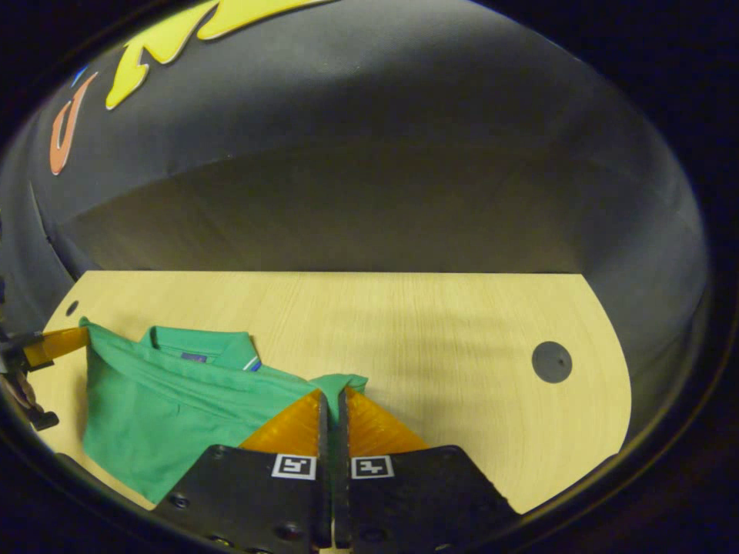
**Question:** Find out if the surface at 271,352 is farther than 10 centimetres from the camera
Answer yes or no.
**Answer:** yes

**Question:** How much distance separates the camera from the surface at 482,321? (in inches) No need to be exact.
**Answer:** It's 9 inches away.

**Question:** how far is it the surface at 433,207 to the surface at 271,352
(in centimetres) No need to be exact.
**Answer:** Around 22 centimetres.

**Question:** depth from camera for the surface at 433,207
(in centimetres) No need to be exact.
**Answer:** The camera is 21 centimetres from the surface at 433,207.

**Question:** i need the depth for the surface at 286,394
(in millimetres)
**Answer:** Roughly 170 millimetres.

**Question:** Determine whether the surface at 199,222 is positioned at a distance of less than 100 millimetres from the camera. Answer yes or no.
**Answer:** no

